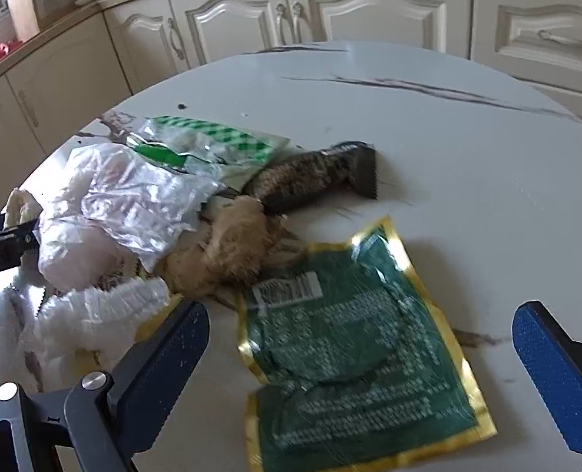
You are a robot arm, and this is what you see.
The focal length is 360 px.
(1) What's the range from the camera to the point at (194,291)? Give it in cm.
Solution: 18.1 cm
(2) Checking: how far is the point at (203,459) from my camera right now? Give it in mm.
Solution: 134 mm
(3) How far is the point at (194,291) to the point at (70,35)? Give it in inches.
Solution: 51.8 in
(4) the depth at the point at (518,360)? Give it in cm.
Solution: 12.9 cm
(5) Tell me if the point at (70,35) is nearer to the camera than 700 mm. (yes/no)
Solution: no
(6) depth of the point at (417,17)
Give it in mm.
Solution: 601 mm
